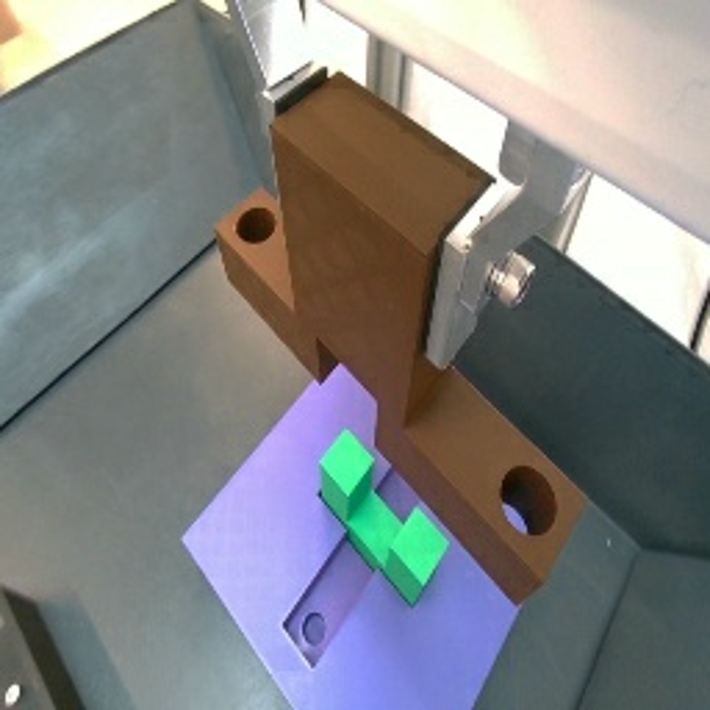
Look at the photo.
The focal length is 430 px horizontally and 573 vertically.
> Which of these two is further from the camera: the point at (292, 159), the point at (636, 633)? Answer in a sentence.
Comparing the point at (292, 159) with the point at (636, 633), the object at greater depth is the point at (636, 633).
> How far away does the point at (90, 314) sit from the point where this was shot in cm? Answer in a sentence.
In this image, the depth of the point at (90, 314) is roughly 48.5 centimetres.
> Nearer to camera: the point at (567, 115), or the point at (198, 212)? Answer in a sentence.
Of the point at (567, 115) and the point at (198, 212), the lower depth value goes to the point at (567, 115).
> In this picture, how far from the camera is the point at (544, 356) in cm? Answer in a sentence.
The camera is separated from the point at (544, 356) by 41.1 centimetres.
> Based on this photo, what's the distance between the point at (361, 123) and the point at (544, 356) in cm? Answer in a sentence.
The point at (544, 356) lies at a distance from the point at (361, 123) of about 34.3 centimetres.
